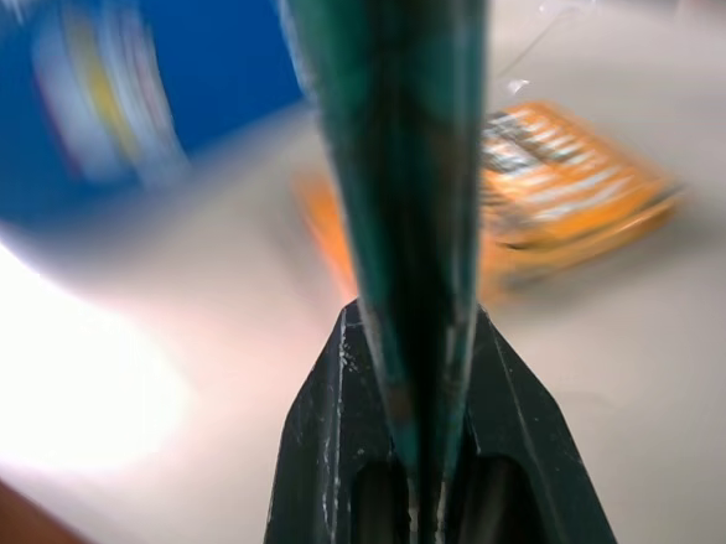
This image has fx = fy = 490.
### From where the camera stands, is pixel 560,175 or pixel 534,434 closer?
The nearer one is pixel 534,434.

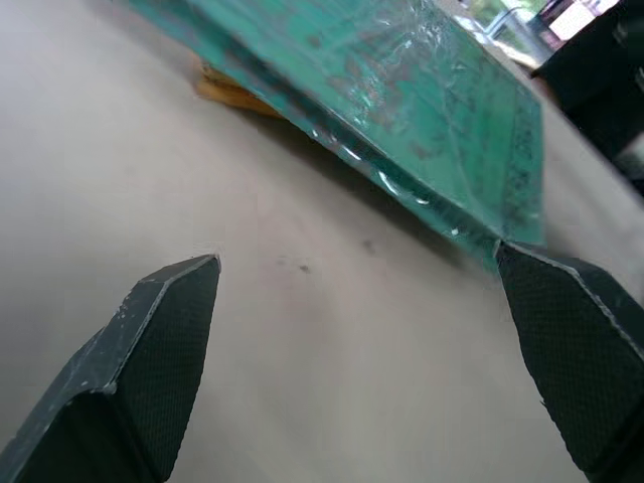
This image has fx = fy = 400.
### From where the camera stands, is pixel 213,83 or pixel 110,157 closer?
The nearer one is pixel 110,157.

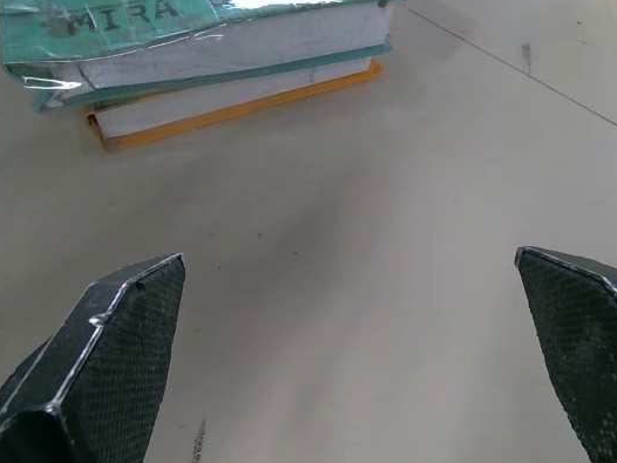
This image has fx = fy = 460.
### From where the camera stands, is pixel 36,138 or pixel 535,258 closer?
The nearer one is pixel 535,258.

